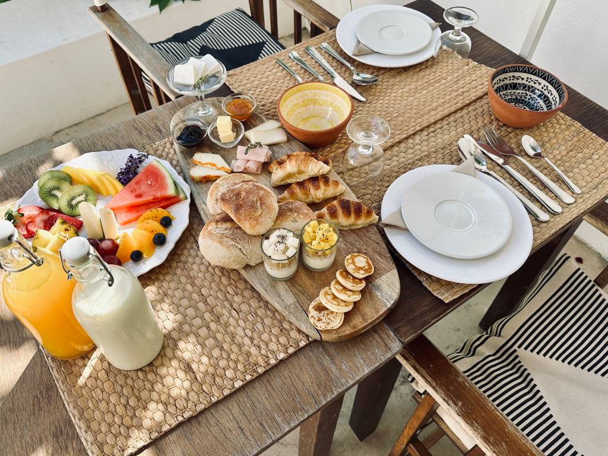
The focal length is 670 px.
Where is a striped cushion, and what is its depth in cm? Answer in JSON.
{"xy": [220, 41], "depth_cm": 186.9}
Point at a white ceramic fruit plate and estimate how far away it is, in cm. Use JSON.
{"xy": [113, 168], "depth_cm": 120.7}
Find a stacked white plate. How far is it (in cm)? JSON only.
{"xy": [458, 224], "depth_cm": 111.7}
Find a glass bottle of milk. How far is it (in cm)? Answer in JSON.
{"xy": [111, 307], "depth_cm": 90.0}
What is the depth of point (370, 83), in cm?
137.0
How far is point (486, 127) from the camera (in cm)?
129.7
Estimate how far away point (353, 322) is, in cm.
101.1
